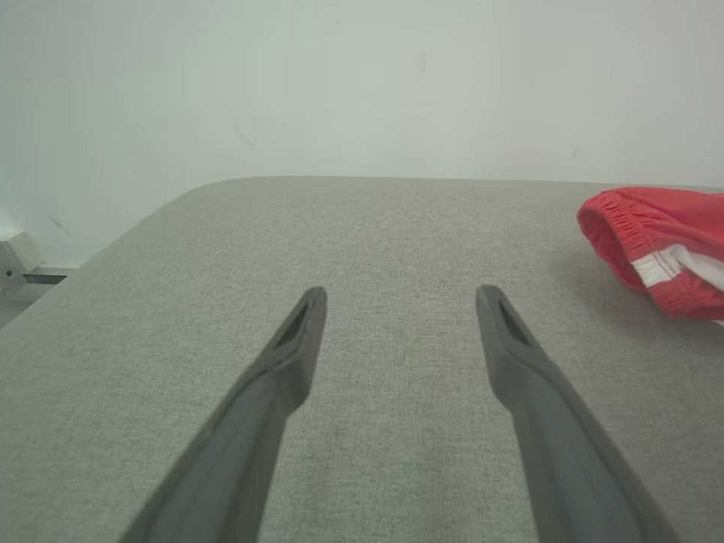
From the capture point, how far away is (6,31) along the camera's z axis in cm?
67.9

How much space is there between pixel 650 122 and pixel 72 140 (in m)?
1.084

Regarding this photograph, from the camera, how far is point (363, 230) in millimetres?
368

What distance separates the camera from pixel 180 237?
40.2 cm

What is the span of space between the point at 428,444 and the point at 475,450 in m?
0.025

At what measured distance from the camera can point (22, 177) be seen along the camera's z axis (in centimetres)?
83.7

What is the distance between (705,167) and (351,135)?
649mm

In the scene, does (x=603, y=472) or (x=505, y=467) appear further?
(x=505, y=467)

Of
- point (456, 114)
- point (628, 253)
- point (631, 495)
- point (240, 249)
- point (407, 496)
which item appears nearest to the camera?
point (631, 495)

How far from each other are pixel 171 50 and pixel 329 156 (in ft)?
1.020

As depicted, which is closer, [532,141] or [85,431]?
[85,431]

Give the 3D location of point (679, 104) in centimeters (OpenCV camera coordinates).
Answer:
(53.3, -28.4, 56.4)

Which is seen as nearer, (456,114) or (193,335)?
(193,335)

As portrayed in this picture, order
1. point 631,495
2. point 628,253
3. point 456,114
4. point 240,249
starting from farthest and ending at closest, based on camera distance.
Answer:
point 456,114
point 240,249
point 628,253
point 631,495

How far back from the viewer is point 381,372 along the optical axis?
0.757ft

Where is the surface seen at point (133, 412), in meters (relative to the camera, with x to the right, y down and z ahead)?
(-0.136, 0.084, 0.227)

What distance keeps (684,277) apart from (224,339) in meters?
0.297

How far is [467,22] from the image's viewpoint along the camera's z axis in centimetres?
56.3

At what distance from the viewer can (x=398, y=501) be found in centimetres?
17.5

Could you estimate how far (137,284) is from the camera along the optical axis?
0.333 m

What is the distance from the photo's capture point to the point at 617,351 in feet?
0.731

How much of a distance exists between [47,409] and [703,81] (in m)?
0.905

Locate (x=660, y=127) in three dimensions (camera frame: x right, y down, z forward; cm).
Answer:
(51.7, -25.3, 58.7)
